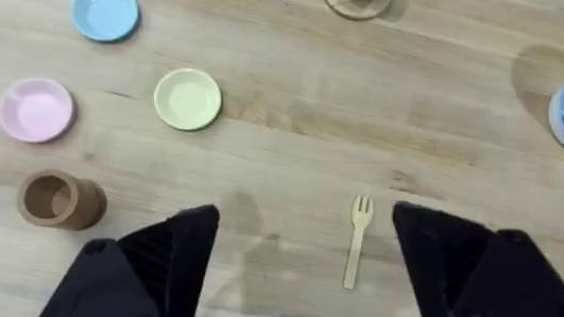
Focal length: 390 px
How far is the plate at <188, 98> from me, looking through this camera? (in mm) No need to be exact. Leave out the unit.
477
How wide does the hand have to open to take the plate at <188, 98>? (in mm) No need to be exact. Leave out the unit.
79
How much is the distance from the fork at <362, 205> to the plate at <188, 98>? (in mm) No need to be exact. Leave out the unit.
253
